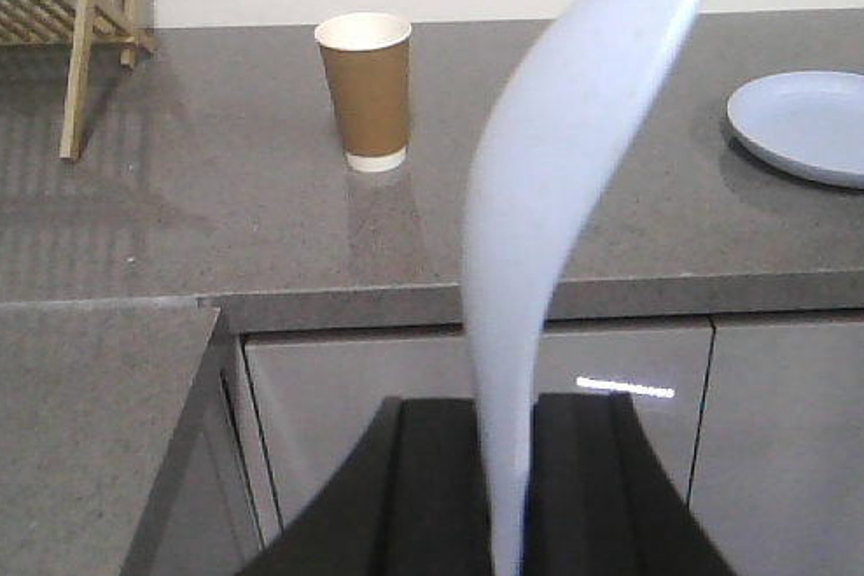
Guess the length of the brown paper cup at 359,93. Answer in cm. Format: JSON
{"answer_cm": 14.8}
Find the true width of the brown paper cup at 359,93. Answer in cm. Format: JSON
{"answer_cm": 6.9}
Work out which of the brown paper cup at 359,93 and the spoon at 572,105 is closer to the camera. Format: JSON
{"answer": "spoon"}
